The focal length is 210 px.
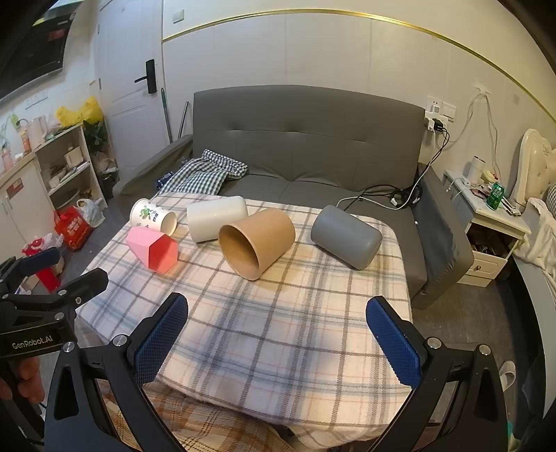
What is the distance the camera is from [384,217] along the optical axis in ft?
2.514

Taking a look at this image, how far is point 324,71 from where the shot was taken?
2.484 ft

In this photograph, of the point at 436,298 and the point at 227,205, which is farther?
the point at 436,298

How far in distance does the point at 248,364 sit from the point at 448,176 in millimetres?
1171

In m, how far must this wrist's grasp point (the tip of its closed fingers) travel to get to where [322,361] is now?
0.151

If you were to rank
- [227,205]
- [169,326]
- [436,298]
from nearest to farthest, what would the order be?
[169,326], [227,205], [436,298]

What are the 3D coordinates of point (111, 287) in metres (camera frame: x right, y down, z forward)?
(-0.287, 0.093, 0.279)

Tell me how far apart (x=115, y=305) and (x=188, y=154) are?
1024mm

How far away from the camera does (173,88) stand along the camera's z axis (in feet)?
3.215

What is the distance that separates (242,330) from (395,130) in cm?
91.7

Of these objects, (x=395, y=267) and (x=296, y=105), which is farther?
(x=296, y=105)

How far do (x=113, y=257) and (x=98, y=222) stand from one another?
142.1 centimetres

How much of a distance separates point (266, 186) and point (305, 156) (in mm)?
226

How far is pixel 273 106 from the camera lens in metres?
0.843

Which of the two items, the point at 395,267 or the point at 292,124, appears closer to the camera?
the point at 395,267

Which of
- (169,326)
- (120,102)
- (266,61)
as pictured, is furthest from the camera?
(120,102)

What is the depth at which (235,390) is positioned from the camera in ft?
0.613

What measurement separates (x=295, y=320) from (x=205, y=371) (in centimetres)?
13.1

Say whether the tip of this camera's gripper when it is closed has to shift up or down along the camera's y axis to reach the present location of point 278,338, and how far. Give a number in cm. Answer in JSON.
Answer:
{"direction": "down", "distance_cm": 9.1}

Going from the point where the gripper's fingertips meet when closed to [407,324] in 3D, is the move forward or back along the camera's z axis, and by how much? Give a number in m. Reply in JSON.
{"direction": "back", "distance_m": 0.055}

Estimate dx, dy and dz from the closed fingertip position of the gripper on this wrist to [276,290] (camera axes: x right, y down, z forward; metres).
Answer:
(-0.002, 0.044, 0.168)

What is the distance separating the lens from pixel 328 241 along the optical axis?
12.84 inches

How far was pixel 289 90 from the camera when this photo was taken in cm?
78.5

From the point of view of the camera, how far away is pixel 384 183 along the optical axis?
857mm

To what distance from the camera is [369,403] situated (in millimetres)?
167

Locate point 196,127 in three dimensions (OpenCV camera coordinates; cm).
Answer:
(-44.2, -57.3, 100.0)

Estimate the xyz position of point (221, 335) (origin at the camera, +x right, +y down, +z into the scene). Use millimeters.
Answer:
(-70, 127, 241)
